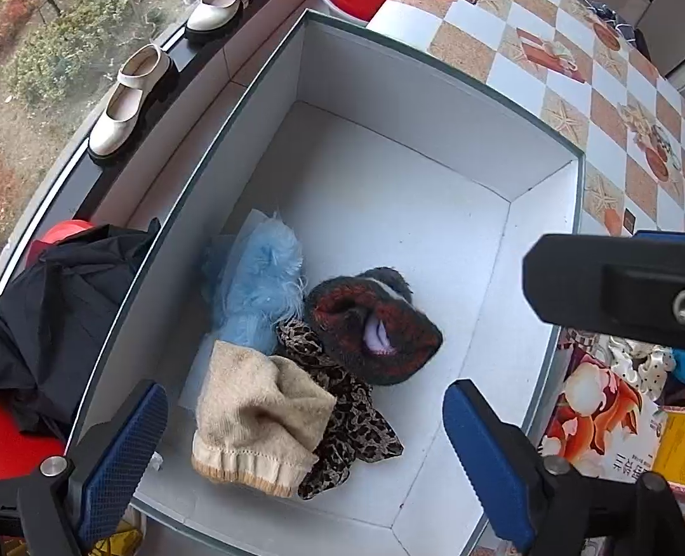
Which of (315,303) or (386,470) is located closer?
(315,303)

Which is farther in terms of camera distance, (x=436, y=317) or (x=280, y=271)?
(x=436, y=317)

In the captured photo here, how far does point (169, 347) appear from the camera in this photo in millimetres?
241

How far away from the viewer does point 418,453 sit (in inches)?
10.11

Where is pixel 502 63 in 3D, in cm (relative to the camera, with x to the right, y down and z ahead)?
(17.5, -22.5, 34.4)

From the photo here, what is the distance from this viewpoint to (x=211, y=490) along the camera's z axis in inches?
7.60

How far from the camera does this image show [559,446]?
0.211 m

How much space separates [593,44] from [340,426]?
569 millimetres

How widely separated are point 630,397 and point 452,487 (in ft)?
0.527

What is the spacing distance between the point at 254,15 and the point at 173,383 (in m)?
0.911

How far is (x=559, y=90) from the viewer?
0.354 m

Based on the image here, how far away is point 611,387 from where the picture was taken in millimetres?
227

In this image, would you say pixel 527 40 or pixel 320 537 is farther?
pixel 527 40

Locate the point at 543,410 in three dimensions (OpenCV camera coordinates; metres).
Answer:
(0.139, 0.089, 0.231)

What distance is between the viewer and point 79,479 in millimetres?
56

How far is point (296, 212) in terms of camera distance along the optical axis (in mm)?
274

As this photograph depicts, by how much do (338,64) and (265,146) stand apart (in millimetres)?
80
